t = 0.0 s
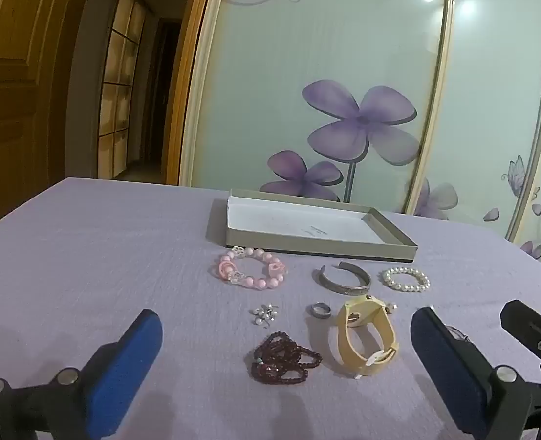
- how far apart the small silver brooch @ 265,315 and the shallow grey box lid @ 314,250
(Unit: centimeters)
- 15.5 centimeters.
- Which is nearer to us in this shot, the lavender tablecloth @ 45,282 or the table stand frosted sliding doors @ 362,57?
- The lavender tablecloth.
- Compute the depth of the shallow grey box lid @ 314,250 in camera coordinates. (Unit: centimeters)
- 40.6 centimeters.
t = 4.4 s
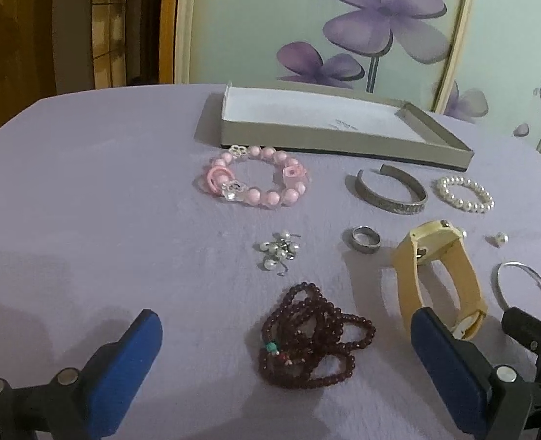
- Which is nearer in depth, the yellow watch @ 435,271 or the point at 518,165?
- The yellow watch @ 435,271.
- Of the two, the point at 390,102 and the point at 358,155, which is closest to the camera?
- The point at 358,155.
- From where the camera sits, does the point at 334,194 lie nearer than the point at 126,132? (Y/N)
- Y.
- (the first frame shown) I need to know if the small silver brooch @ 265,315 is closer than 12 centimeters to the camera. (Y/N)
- N.
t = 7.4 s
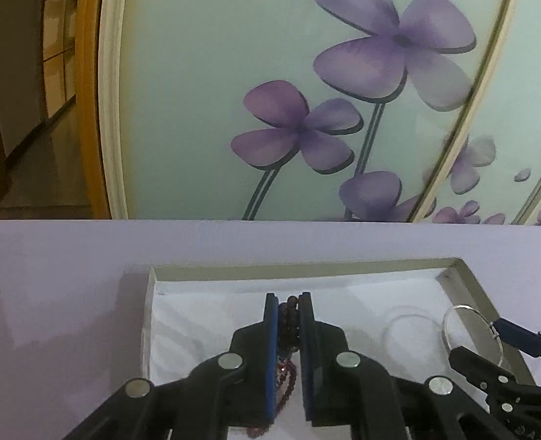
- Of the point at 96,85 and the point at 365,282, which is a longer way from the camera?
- The point at 96,85.
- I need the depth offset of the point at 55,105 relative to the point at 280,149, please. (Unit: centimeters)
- 134.3 centimeters.
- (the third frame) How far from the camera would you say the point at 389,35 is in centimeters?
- 47.7 centimeters.
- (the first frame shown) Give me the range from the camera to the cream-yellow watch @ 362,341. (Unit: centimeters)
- 25.7 centimeters.
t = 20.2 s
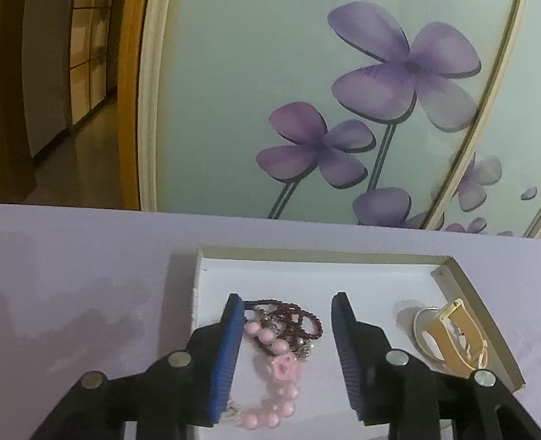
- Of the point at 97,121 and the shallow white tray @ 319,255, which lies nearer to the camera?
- The shallow white tray @ 319,255.
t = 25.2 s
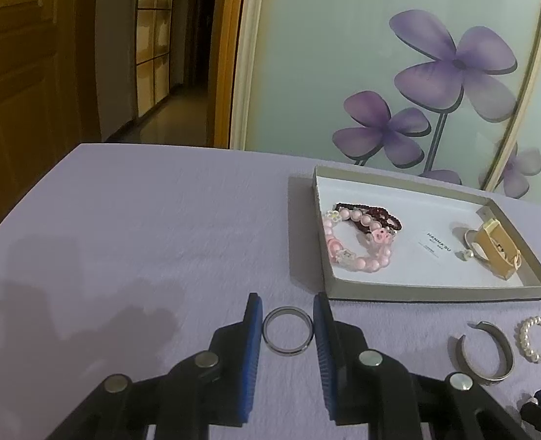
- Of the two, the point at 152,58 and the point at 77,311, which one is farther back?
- The point at 152,58.
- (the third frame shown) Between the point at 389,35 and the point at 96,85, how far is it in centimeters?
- 55.6 centimeters.
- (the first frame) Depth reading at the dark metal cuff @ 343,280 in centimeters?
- 35.9 centimeters.
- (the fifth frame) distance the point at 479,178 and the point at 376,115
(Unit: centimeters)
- 43.3 centimeters.
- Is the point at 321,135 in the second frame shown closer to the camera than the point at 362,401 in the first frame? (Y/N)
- N.
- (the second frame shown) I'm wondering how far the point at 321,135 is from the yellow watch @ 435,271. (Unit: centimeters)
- 16.2 centimeters.
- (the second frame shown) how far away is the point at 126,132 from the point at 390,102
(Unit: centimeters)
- 39.4 centimeters.
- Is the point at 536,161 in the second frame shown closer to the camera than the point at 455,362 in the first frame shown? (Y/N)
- N.
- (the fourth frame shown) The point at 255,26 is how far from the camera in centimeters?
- 48.1 centimeters.
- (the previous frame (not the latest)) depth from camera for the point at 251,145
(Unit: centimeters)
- 64.2 centimeters.
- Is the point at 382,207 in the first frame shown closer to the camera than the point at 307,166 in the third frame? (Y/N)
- N.
